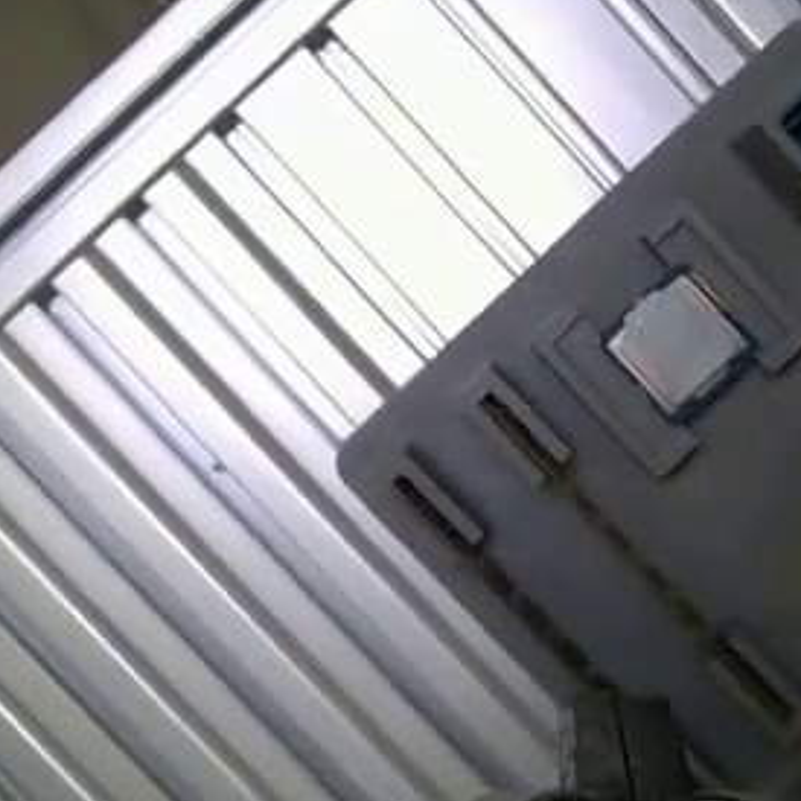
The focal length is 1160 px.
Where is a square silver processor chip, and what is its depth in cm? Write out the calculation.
Position in the image: (677, 339)
Edges: (639, 301), (718, 386)
Span in the image = √((718 - 639)² + (386 - 301)²) = 116 px
Actual span ≈ 3.6 cm
Depth = focal length · actual span / span in the image = 1160 · 3.6 / 116 = 36.0 cm
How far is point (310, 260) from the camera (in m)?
0.366
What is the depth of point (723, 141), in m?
0.358
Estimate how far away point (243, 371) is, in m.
0.368
